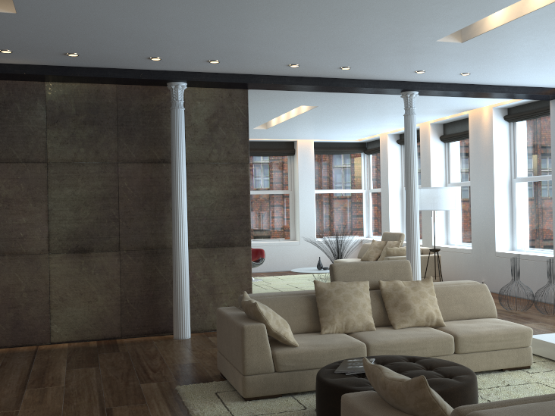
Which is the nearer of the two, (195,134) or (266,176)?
(195,134)

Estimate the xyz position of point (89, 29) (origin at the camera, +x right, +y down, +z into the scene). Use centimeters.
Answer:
(-159, -151, 576)

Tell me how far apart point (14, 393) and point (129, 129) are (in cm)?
332

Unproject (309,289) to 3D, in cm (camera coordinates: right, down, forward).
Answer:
(57, 142, 1177)

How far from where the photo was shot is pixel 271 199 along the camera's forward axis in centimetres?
1564

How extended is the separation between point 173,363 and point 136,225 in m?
1.97

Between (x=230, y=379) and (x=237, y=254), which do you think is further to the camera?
(x=237, y=254)

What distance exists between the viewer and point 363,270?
6045mm

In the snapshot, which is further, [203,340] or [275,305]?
[203,340]

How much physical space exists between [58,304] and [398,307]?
3886 mm

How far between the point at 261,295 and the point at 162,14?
8.10 feet

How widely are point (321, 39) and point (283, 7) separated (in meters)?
1.06

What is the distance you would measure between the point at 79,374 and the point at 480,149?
7553mm

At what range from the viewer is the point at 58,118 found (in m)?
7.57

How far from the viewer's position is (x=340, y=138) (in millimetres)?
15117

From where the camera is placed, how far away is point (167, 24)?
562 centimetres

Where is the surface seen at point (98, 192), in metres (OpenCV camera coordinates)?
(-2.02, -0.17, 7.67)

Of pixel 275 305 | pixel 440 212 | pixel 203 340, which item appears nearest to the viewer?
pixel 275 305

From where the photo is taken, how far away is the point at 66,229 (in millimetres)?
7581

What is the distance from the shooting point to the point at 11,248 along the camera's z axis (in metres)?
7.42

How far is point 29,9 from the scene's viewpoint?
5164 mm

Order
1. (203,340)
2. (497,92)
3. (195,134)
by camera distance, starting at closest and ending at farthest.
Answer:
(203,340) < (195,134) < (497,92)

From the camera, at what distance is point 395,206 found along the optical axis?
14479mm
